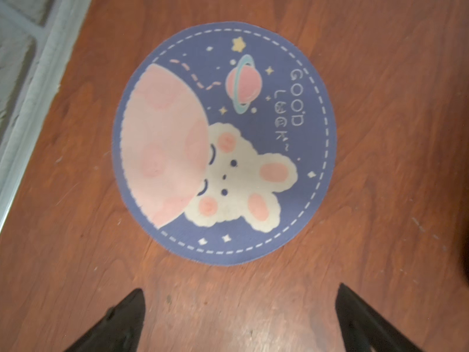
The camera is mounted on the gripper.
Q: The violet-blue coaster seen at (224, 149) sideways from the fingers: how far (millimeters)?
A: left by 15
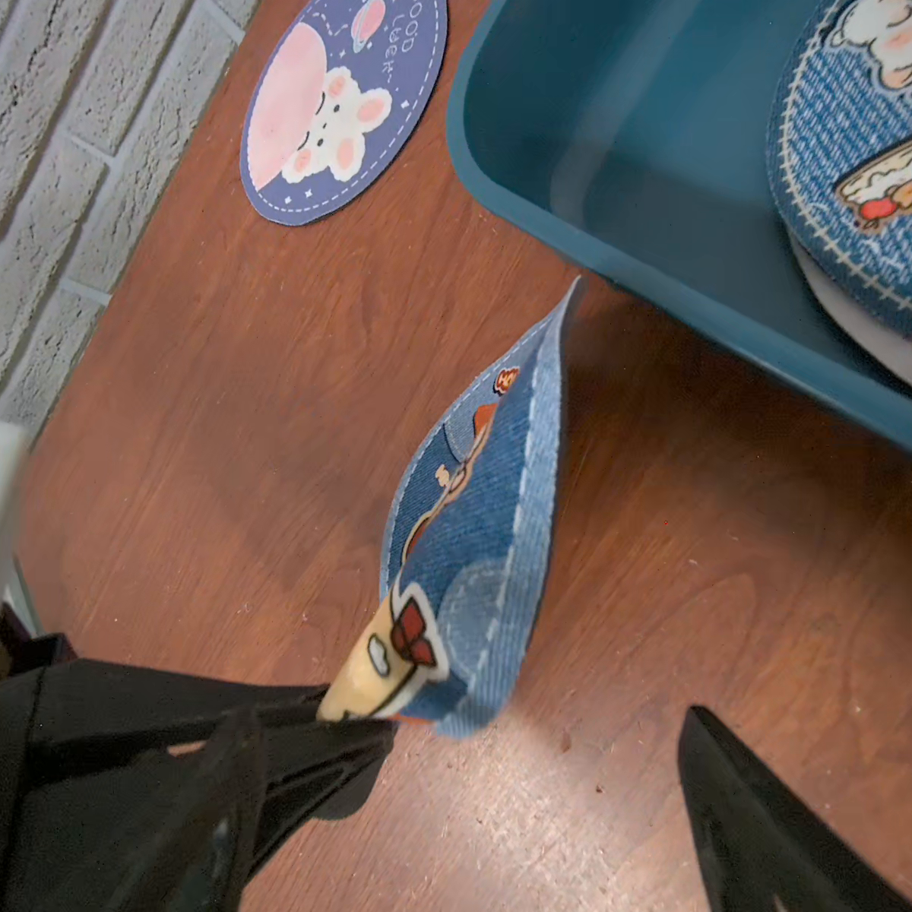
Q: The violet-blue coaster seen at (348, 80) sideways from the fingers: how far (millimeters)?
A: left by 84
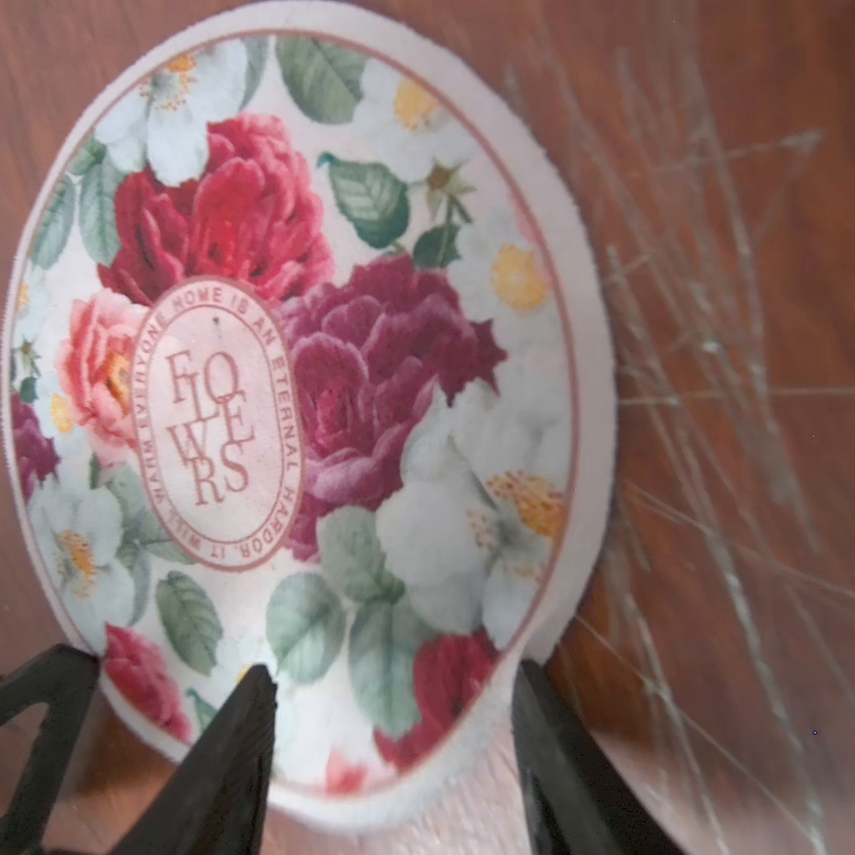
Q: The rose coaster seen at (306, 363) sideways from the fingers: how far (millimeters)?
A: left by 22
